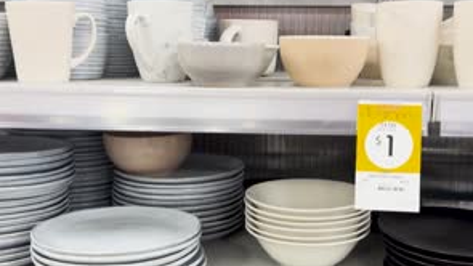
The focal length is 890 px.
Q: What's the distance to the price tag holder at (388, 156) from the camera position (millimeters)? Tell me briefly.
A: Roughly 1015 mm.
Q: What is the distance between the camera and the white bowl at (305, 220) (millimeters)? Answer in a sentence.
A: I'd say 1108 mm.
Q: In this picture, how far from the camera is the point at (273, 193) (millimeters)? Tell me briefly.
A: 1242 mm.
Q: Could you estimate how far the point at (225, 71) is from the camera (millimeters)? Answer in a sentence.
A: I'd say 1069 mm.
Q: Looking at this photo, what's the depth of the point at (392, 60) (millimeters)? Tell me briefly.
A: Roughly 1099 mm.
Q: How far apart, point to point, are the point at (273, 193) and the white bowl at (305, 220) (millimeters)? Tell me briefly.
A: About 143 mm, straight-line.
